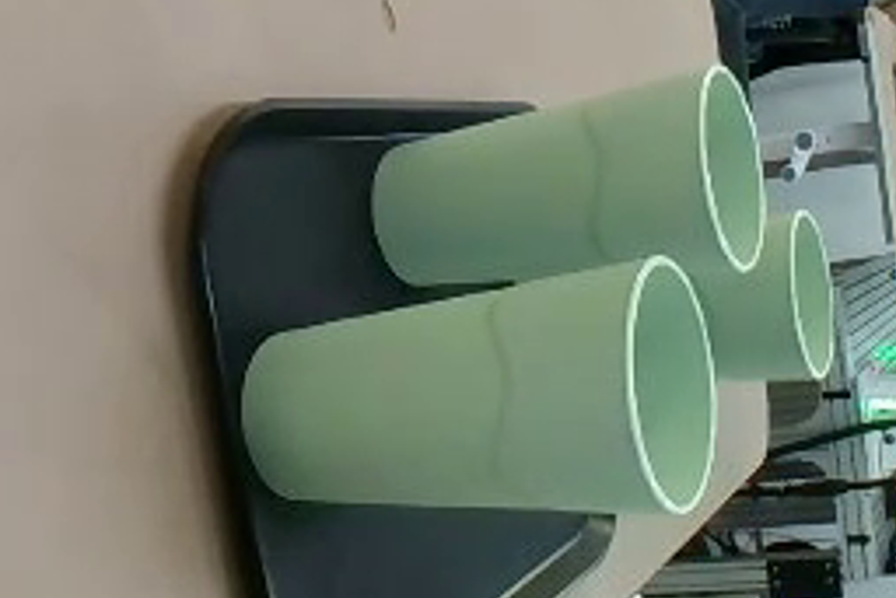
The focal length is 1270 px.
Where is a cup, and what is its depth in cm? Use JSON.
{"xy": [649, 169], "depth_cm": 47.7}
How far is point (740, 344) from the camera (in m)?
0.56
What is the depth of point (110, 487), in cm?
38.3
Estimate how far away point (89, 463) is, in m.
0.38
